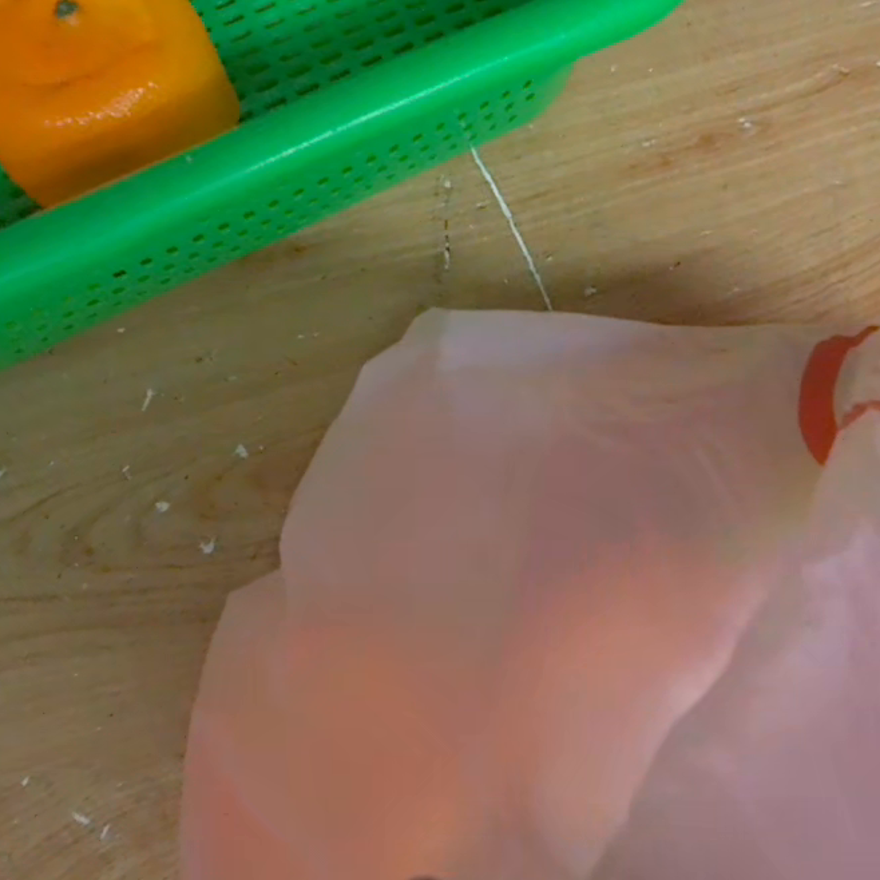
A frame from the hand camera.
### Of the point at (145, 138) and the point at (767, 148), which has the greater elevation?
the point at (145, 138)

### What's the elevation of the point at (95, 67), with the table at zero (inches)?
2.1 inches

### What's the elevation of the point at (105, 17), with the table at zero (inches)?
2.1 inches

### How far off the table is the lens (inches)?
10.7 inches

